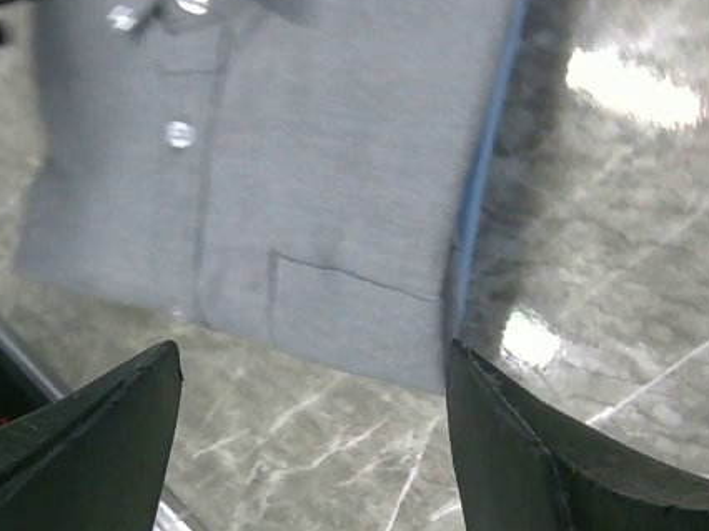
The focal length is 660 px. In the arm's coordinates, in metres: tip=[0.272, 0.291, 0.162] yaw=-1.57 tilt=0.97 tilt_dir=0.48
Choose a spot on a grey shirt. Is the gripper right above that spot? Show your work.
Grey shirt: at (270, 55)
Spot straight below the gripper: (526, 306)
Gap right in the picture ≈ -0.093 m
Gap up in the picture ≈ 0.106 m
Picture right, in the arm's axes = (cos(yaw), sin(yaw)) = (cos(-1.57), sin(-1.57)) = (0.001, -1.000)
Picture up, in the arm's axes = (-sin(yaw), cos(yaw)) = (1.000, 0.001)
Move = gap right × picture right + gap up × picture up = -0.093 × (0.001, -1.000) + 0.106 × (1.000, 0.001) = (0.106, 0.093) m
Goal = tip + move = (0.272, 0.291) + (0.106, 0.093) = (0.378, 0.384) m
Distance to move = √(0.106² + 0.093²) = 0.141 m
Lined up (within 0.02 m)? 0.141 ≥ 0.02, so no
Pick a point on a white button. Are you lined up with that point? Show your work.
White button: at (180, 135)
Spot straight below the gripper: (526, 306)
Gap right in the picture ≈ -0.145 m
Gap up in the picture ≈ 0.076 m
Picture right, in the arm's axes = (cos(yaw), sin(yaw)) = (cos(-1.57), sin(-1.57)) = (0.001, -1.000)
Picture up, in the arm's axes = (-sin(yaw), cos(yaw)) = (1.000, 0.001)
Move = gap right × picture right + gap up × picture up = -0.145 × (0.001, -1.000) + 0.076 × (1.000, 0.001) = (0.076, 0.145) m
Goal = tip + move = (0.272, 0.291) + (0.076, 0.145) = (0.348, 0.436) m
Distance to move = √(0.076² + 0.145²) = 0.164 m
Lined up (within 0.02 m)? 0.164 ≥ 0.02, so no
